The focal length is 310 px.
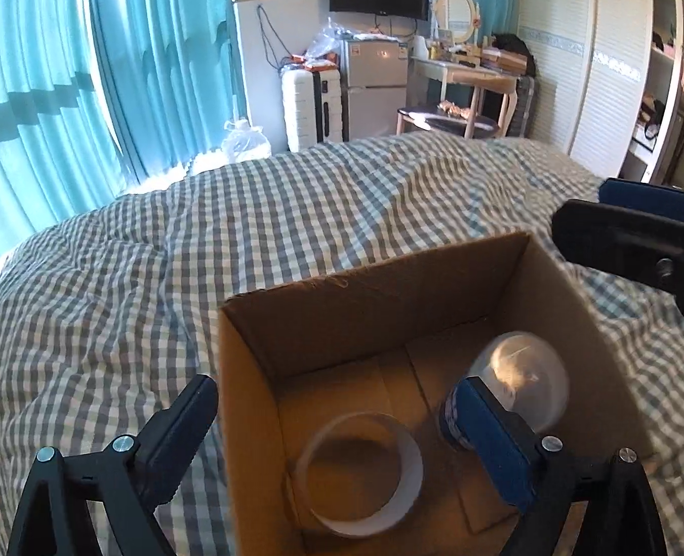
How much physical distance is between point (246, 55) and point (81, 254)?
181.3cm

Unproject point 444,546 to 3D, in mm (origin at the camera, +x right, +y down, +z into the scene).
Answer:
(74, 185, 148)

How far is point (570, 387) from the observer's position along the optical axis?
0.542 feet

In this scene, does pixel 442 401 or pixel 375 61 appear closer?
pixel 442 401

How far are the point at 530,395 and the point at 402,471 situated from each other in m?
0.106

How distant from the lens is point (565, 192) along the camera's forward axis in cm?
43.3

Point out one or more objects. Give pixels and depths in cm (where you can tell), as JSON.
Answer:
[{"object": "cardboard box", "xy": [364, 311], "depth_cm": 20.3}, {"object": "tape ring", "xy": [362, 473]}, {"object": "checked bedspread", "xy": [146, 270], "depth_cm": 31.9}, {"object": "clear swab jar", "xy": [518, 392]}]

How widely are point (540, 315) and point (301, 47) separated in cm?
207.8

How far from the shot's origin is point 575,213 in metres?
0.069

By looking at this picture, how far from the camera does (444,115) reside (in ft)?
4.692

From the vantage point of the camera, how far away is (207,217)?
370 mm

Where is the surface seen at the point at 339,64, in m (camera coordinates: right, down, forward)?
(-0.006, -1.245, 1.510)

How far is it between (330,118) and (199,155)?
83.3 centimetres

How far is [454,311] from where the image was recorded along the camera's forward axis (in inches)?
9.50

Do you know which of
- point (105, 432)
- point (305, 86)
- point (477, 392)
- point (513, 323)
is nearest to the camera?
point (477, 392)

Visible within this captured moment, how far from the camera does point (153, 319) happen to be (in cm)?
27.0

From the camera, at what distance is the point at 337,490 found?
18.2cm

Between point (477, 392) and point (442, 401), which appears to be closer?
point (477, 392)
